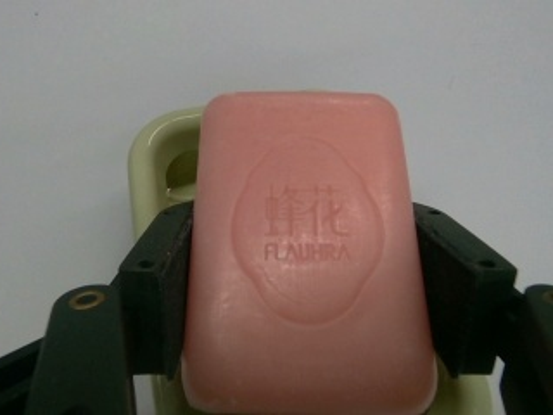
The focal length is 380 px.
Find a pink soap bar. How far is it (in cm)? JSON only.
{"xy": [310, 343], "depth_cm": 7.0}
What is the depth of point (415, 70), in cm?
18.5
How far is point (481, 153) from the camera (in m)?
0.165
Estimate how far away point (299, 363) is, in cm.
6.9
